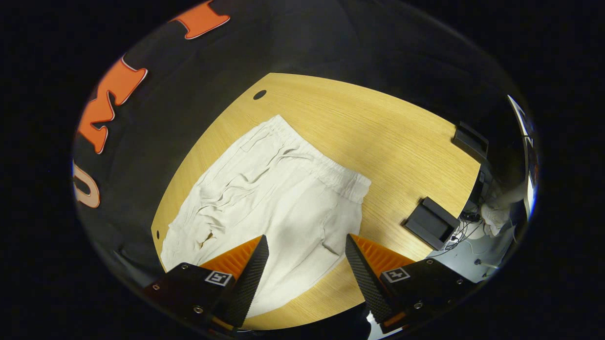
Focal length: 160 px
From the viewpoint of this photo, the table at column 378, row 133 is 24.2 cm away.
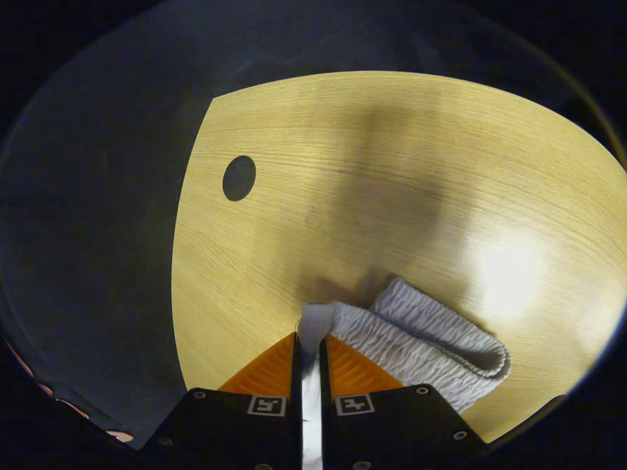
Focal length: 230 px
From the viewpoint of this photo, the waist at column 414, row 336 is 12.7 cm away.
